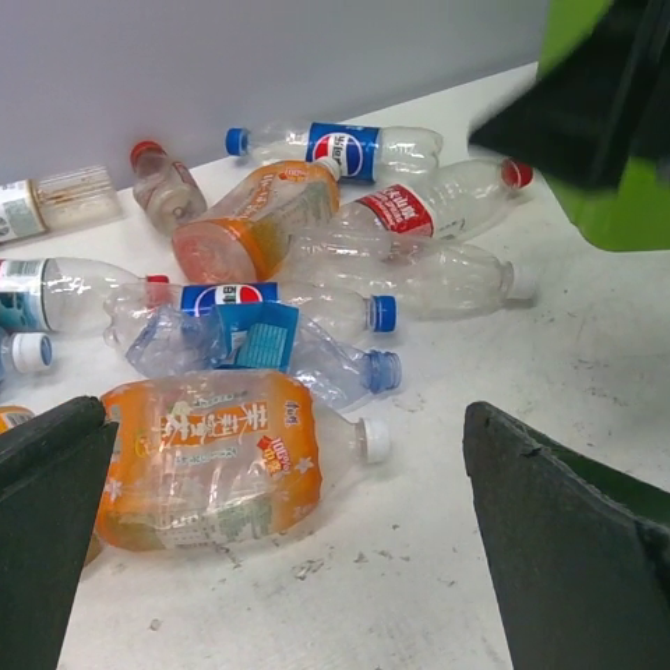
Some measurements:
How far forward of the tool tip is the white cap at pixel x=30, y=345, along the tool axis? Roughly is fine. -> Estimated 0.21m.
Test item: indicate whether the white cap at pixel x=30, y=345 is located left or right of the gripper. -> Left, as far as I can tell.
